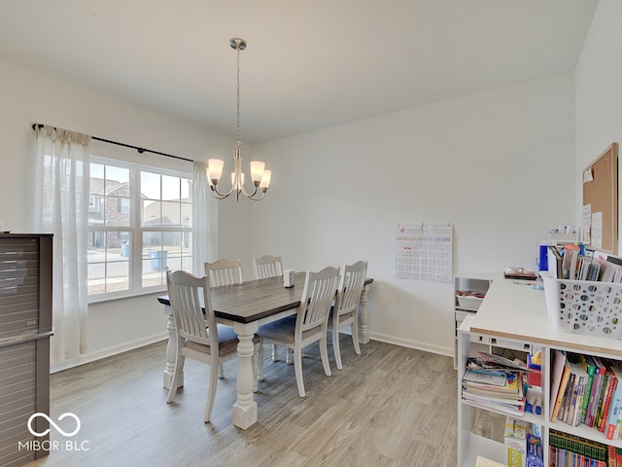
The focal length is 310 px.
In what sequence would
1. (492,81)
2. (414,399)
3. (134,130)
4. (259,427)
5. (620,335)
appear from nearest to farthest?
(620,335) < (259,427) < (414,399) < (492,81) < (134,130)

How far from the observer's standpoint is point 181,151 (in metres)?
3.73

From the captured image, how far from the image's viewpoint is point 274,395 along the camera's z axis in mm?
2375

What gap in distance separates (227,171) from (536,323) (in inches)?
154

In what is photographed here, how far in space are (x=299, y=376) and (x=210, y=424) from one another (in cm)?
69

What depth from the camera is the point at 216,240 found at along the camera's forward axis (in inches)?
158

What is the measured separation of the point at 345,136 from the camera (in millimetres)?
3824

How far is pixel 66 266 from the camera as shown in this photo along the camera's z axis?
271 cm

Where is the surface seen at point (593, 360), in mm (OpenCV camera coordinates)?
(1040, 467, 1135)

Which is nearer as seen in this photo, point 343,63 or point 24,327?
point 24,327

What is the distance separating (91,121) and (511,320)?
3666 millimetres

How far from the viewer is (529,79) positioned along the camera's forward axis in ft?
8.96

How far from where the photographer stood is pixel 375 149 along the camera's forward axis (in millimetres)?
3604

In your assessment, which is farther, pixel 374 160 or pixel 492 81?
pixel 374 160

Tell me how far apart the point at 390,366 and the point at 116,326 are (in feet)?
9.09

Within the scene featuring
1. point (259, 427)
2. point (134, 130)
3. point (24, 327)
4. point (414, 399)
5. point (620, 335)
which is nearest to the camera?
point (620, 335)

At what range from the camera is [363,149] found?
369cm

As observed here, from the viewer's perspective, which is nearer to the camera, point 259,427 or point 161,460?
point 161,460

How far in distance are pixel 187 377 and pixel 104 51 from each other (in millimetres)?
2668

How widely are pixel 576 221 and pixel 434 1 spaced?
2030 millimetres

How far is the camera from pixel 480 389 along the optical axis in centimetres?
127

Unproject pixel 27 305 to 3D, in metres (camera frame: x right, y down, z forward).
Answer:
(-1.50, 0.38, 1.63)

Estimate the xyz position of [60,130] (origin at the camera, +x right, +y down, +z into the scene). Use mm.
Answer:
(-2175, -891, 2678)
